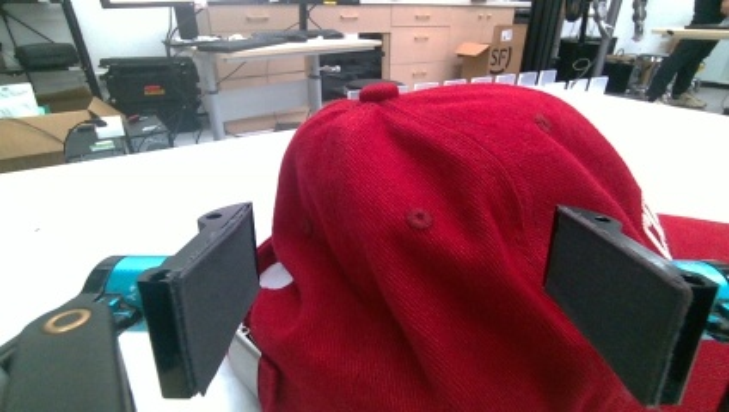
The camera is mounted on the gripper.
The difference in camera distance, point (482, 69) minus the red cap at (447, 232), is 2.875 metres.
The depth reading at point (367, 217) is 0.112 metres.
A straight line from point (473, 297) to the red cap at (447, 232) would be 0.020 metres long.
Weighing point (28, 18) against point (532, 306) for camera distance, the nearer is point (532, 306).
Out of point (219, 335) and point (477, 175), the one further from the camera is point (477, 175).
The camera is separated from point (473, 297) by 0.107 metres.
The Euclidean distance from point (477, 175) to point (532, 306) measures 0.039 metres.
